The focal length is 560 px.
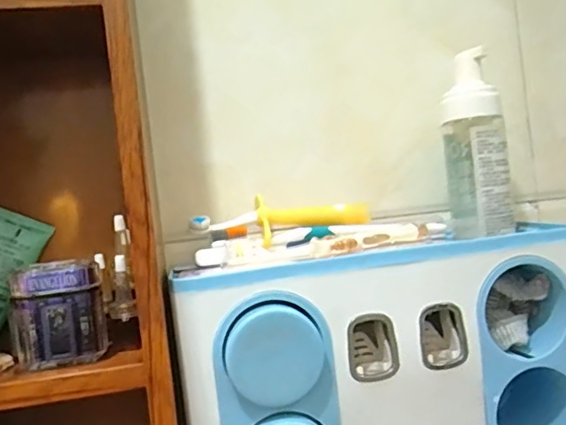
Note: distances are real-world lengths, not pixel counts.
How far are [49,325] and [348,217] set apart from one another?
0.756 feet

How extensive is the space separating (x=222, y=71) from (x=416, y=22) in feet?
0.601

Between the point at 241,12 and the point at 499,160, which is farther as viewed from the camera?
the point at 241,12

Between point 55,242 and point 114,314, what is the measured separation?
93 mm

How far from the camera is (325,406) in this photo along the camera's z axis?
0.377 metres

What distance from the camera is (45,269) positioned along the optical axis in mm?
362

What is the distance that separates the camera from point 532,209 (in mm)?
522

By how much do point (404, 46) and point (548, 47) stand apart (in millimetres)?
141

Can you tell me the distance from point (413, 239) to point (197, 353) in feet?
0.587

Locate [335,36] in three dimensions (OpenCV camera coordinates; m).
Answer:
(0.047, -0.155, 0.499)

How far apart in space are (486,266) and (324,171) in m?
0.156

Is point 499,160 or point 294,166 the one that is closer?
point 499,160

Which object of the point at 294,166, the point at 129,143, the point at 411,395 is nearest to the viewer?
the point at 129,143

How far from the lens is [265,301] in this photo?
379 millimetres

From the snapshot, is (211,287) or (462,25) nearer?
(211,287)

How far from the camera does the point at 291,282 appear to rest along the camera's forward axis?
1.259ft

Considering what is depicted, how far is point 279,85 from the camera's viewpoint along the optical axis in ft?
1.603

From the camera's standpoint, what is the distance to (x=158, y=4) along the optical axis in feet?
1.523

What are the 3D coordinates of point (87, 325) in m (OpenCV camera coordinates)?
(-0.128, 0.074, 0.369)

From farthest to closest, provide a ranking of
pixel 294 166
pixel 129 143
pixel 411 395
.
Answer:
pixel 294 166, pixel 411 395, pixel 129 143

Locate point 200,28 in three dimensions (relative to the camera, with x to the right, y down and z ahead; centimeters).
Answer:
(-7.0, -15.4, 47.4)

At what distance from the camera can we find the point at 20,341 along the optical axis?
1.189ft

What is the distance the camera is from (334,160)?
49.2cm
